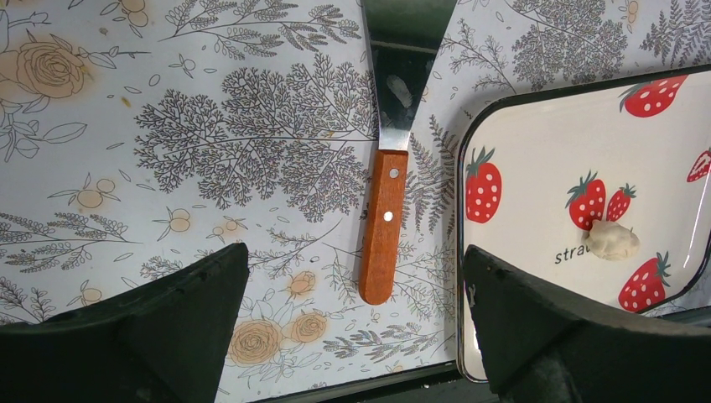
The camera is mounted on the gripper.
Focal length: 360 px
Question: how much distance between gripper fingers and the dough at (x=610, y=241)
In centimeters, please.
Answer: 30.2 centimetres

Question: How distant is the strawberry tray at (x=581, y=154) from the gripper fingertips? In centimeters, please.
Answer: 27.1 centimetres

Question: left/right distance from the fingertips to the wooden handle at (x=381, y=241)
In centimeters, please.
Answer: right: 1.9 centimetres

Question: Along the approach direction, how far is the wooden handle at (x=381, y=241) past the fingertips? In centimeters, please.
Answer: 6.3 centimetres

